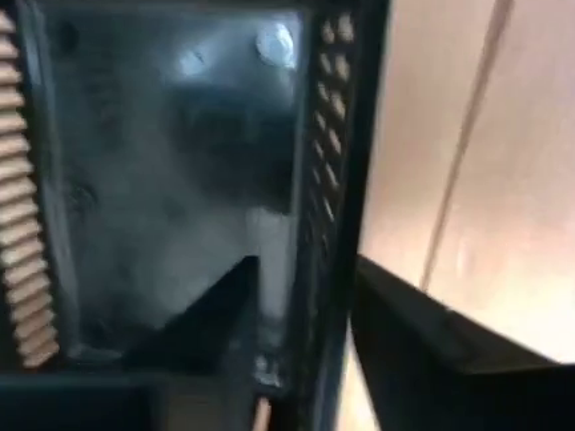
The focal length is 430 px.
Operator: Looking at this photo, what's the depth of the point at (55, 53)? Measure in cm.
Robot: 12.3 cm
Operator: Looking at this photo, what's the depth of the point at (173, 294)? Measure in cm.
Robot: 14.6 cm
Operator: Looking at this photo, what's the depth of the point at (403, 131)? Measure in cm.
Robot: 12.5 cm
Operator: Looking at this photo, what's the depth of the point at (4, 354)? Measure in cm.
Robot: 12.7 cm
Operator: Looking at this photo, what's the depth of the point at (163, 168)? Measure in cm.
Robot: 13.1 cm
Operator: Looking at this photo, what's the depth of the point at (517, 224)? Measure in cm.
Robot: 13.0 cm
